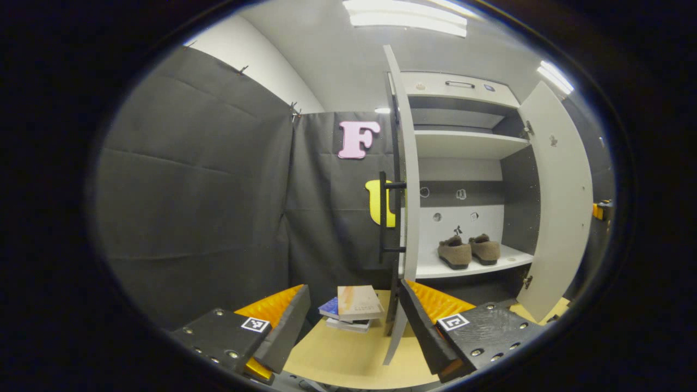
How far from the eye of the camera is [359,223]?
3.557ft

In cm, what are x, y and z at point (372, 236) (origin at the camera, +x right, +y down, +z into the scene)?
(13.5, 26.9, 105.9)

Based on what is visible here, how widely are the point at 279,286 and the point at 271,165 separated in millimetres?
920

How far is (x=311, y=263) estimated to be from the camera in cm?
109.8

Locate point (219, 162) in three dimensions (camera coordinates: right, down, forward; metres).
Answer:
(-0.659, -0.206, 0.674)

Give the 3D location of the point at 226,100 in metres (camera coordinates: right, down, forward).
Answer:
(-0.696, -0.627, 0.638)

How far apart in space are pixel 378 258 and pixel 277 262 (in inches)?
25.73

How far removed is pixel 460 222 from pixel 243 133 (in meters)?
1.231

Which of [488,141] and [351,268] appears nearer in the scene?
[488,141]

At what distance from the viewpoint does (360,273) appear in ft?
3.433

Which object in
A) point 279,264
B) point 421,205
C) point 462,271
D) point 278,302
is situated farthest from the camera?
point 279,264

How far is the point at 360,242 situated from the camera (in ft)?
3.508

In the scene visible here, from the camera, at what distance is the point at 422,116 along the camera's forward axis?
0.610m

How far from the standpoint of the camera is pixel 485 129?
0.534 m

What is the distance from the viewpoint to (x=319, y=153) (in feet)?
3.883

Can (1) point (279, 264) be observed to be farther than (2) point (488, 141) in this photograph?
Yes

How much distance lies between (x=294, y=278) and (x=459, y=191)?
47.74 inches

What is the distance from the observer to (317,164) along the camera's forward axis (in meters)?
1.173

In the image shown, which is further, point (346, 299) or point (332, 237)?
point (332, 237)

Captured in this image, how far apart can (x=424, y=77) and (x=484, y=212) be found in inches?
26.81

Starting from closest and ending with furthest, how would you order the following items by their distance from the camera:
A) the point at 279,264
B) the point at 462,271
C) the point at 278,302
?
the point at 278,302, the point at 462,271, the point at 279,264

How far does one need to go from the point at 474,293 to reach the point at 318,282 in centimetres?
97.9

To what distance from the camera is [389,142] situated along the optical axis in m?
1.143
